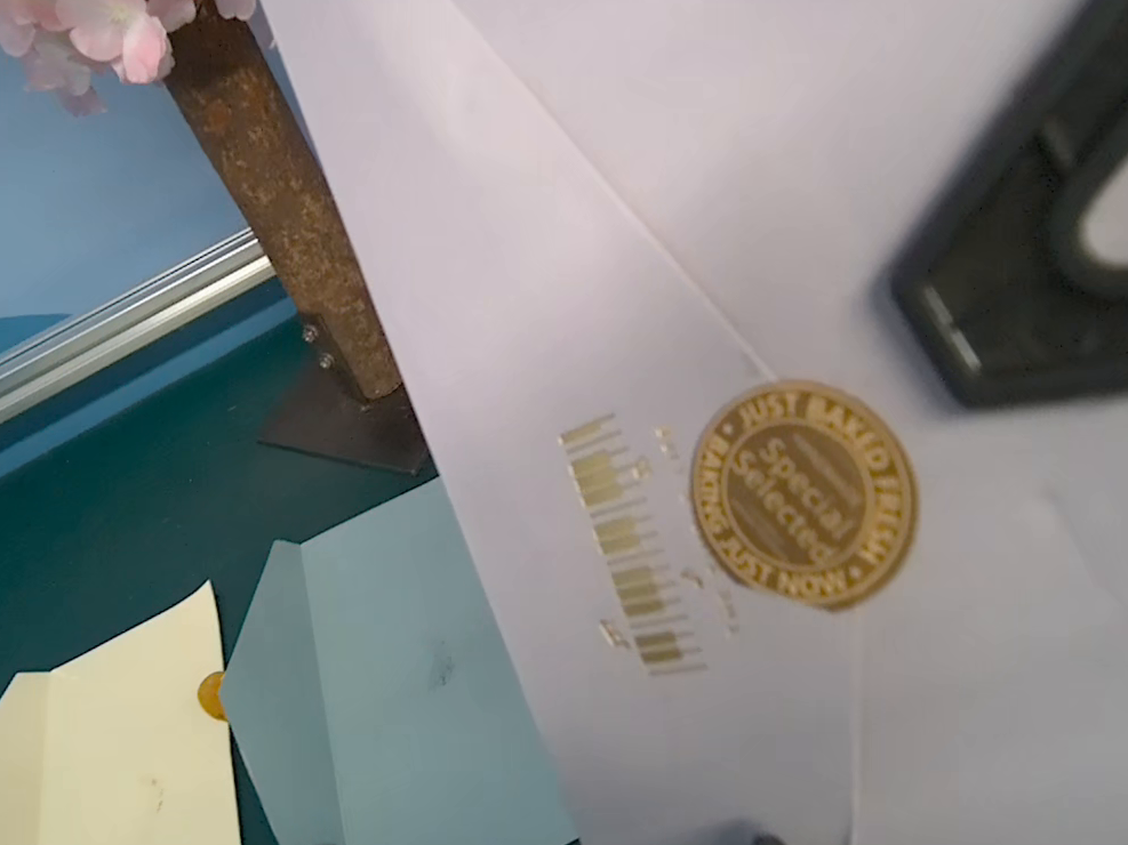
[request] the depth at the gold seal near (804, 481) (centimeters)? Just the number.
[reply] 8.2
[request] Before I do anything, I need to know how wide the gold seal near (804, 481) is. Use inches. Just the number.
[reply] 0.9
